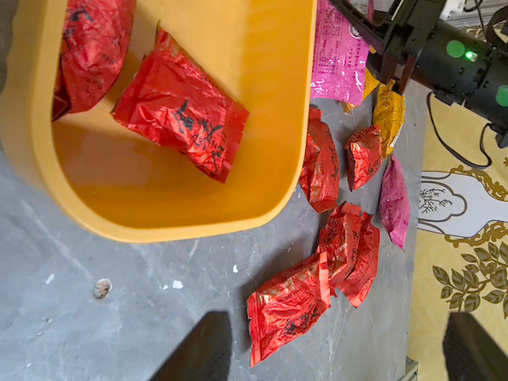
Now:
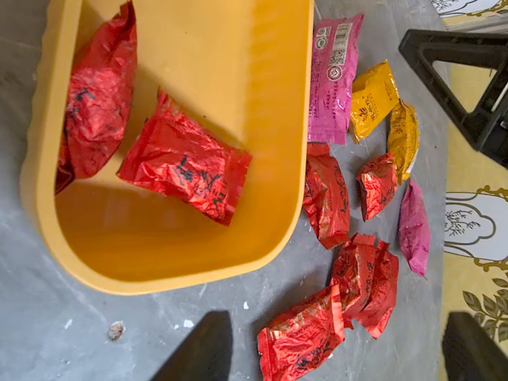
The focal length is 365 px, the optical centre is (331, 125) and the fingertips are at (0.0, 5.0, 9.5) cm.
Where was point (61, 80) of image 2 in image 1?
out of view
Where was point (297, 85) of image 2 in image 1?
[301, 37]
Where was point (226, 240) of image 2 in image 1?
[222, 197]
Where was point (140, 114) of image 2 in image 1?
[137, 50]
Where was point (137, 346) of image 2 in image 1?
[124, 306]
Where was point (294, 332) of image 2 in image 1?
[283, 296]
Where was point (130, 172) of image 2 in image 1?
[125, 113]
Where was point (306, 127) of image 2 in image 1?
[309, 82]
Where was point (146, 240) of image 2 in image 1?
[138, 191]
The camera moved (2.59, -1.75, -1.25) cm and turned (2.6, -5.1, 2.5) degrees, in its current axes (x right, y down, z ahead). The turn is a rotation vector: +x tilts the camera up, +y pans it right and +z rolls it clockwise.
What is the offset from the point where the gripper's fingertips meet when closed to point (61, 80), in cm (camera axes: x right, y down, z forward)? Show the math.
Same point in image 1: out of view, so can't triangulate
Depth ≈ 14.7 cm
Right of the camera = (x - centre x) × depth / focal length = (61 - 331) × 14.7 / 365 = -10.9 cm
Down from the camera = (y - centre y) × depth / focal length = (80 - 125) × 14.7 / 365 = -1.8 cm
Offset = (right, down, depth) - fingertips = (-10.9, -1.8, 14.7) - (0.0, 5.0, 9.5) = (-10.9, -6.8, 5.2) cm
Between the fingers? no
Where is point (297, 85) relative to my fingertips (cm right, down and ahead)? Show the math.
Same point in image 1: (301, 37)
Lens distortion: small
With the camera's turn undone = (301, 37) rotated by (-2.6, 5.1, -2.5) degrees = (330, 55)
Parallax in x = 330 - 297 = 33 px
Pixels from centre = 330 - 331 = -1 px
Depth = (focal length × move right - pixels from centre × move ahead) / parallax = (365 × 2.59 - (-1) × (-1.25)) / 33 = (945.35 - 1.25) / 33 = 944.1 / 33 = 28.6 cm
Right of the camera = (x - centre x) × depth / focal length = (297 - 331) × 28.6 / 365 = -2.7 cm
Down from the camera = (y - centre y) × depth / focal length = (85 - 125) × 28.6 / 365 = -3.1 cm
Offset = (right, down, depth) - fingertips = (-2.7, -3.1, 28.6) - (0.0, 5.0, 9.5) = (-2.7, -8.1, 19.1) cm
Between the fingers? no
